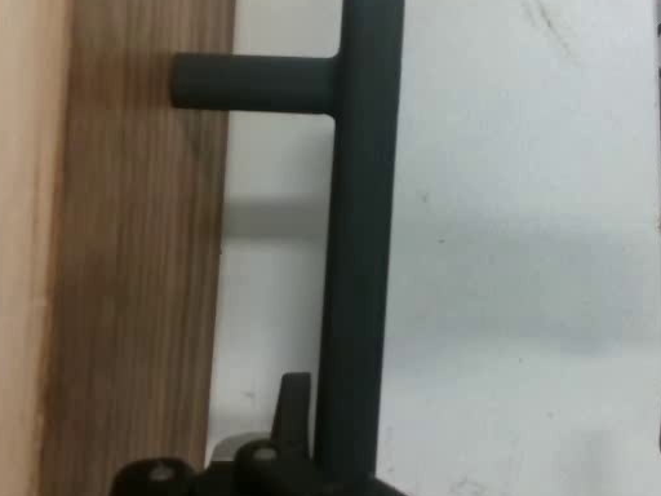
<question>From this vantage point, how far off is pixel [633, 67]?</question>
<answer>24.8 cm</answer>
<question>Let me check the distance from pixel [633, 67] to pixel [505, 60].</question>
<answer>4.0 cm</answer>
<question>Depth estimate for pixel [424, 208], please.</question>
<answer>25.4 cm</answer>
<question>what's the real distance pixel [535, 193] to pixel [563, 14]</question>
<answer>5.8 cm</answer>
<question>From where this photo was taken, how far away is pixel [535, 193]?</question>
<answer>25.0 cm</answer>
<question>From the camera, how far is pixel [497, 125]?</question>
<answer>25.2 cm</answer>
<question>Give me the depth of pixel [221, 315].</question>
<answer>26.1 cm</answer>
<question>Can you tell how far pixel [563, 14] is from the camera?</question>
<answer>25.2 cm</answer>
